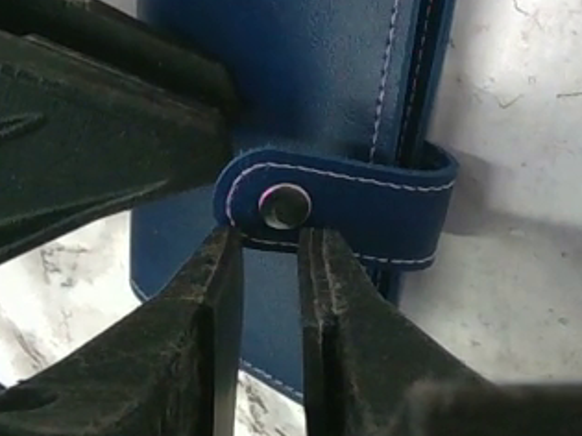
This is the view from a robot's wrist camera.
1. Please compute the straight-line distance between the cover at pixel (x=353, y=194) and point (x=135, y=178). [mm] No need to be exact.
42 millimeters.
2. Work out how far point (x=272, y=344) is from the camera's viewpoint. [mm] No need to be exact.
182 millimeters.
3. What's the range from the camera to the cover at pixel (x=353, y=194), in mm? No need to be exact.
149 millimeters.
